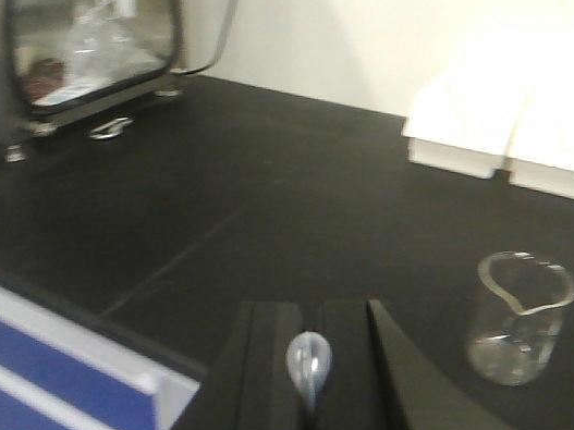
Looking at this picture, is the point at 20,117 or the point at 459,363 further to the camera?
the point at 20,117

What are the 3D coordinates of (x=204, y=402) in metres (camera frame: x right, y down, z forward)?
(-0.013, 0.030, 0.089)

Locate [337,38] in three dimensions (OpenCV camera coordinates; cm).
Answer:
(10.0, -35.3, 106.0)

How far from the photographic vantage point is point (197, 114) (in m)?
1.032

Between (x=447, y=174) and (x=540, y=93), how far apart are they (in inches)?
8.73

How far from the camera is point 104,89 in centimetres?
93.7

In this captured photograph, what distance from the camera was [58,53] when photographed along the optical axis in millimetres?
854

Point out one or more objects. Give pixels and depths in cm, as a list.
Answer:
- pale translucent plastic pipette [309,361]: 9.8 cm

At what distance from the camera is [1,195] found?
745 mm

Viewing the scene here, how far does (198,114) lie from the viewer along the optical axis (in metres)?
1.032

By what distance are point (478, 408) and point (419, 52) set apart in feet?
3.268

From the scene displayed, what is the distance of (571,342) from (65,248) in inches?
21.87

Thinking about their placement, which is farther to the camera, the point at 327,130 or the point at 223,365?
the point at 327,130

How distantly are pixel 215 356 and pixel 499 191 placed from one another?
0.510 meters

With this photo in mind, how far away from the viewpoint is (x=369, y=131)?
3.232 ft

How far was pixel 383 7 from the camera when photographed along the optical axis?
3.240 ft

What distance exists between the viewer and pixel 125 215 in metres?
0.708

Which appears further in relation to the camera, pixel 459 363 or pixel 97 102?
pixel 97 102
